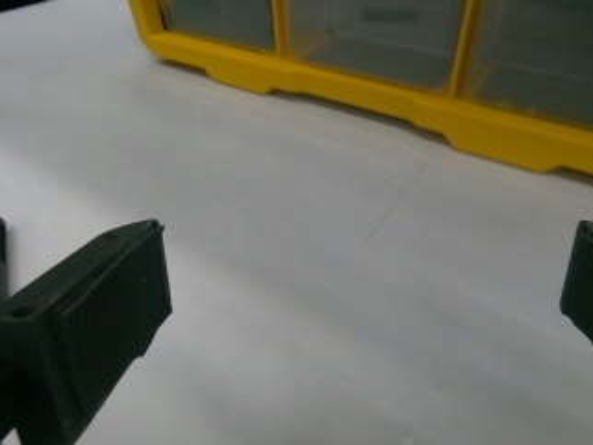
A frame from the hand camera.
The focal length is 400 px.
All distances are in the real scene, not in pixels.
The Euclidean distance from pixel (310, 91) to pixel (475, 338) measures 19 centimeters.
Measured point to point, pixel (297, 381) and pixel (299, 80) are 20 centimeters apart.
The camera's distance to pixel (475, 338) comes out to 14 centimeters.
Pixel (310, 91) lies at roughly 27 centimeters from the camera.
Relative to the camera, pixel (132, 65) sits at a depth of 35 centimeters.
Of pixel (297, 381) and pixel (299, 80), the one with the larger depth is pixel (299, 80).
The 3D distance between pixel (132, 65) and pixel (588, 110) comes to 33 centimeters.
